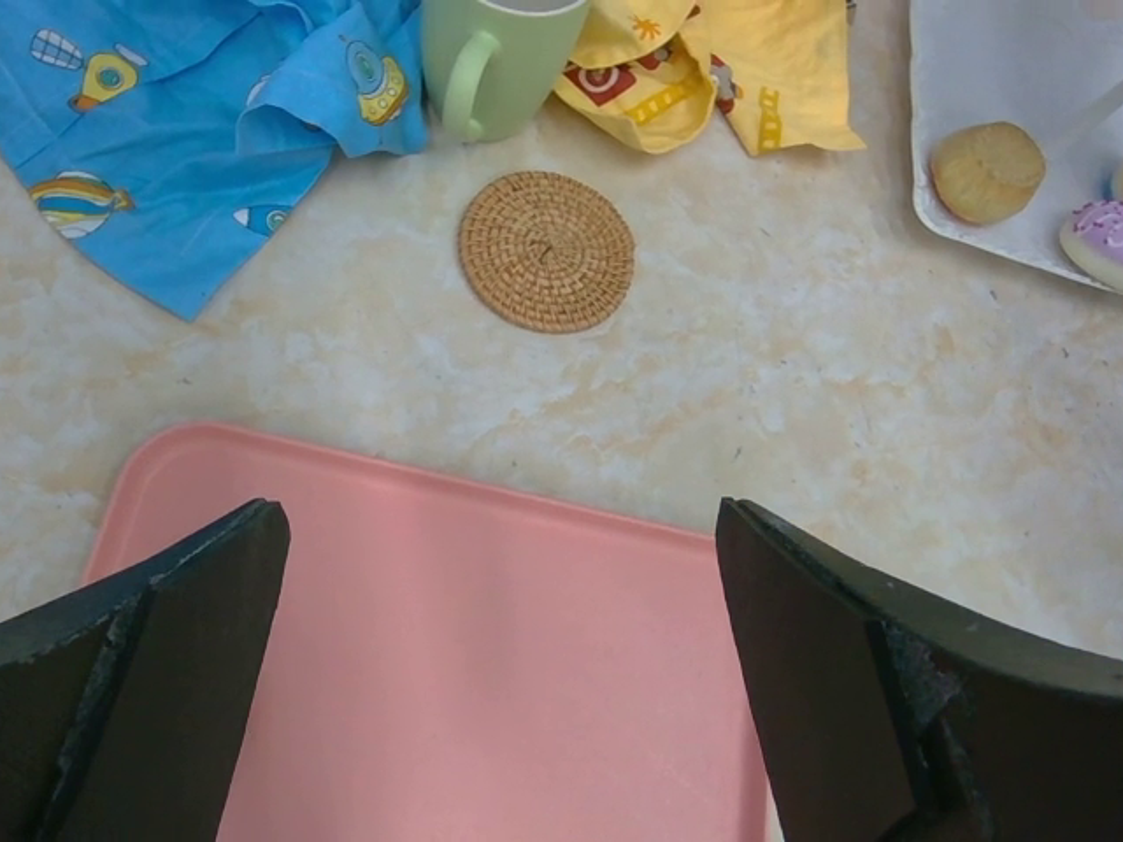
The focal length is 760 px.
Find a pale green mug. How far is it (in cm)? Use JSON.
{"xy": [499, 42], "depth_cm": 34.8}
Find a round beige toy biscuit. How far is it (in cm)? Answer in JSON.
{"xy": [985, 158], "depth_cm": 45.3}
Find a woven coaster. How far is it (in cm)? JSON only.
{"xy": [544, 232], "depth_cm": 41.5}
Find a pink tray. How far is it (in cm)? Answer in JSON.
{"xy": [499, 700], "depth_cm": 33.3}
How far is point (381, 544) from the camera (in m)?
0.344
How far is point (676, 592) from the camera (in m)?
0.365
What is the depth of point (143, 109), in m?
0.373
